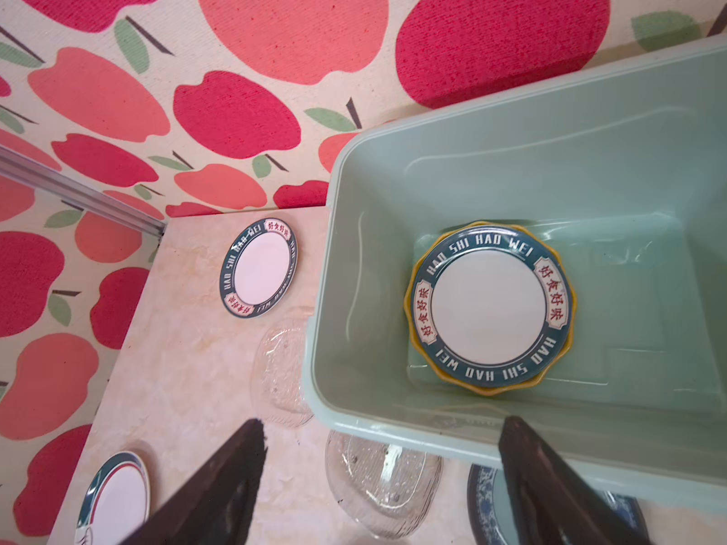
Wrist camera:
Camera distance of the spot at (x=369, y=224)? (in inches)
Around 13.2in.
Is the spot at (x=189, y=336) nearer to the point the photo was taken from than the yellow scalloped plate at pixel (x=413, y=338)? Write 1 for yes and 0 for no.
0
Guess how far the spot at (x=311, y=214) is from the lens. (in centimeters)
57.3cm.
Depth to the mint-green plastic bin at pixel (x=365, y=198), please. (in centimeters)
It's roughly 32.9cm from the lens.
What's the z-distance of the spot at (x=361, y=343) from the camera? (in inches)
Estimated at 12.2in.
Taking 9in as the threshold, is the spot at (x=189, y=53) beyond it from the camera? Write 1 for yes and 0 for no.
1
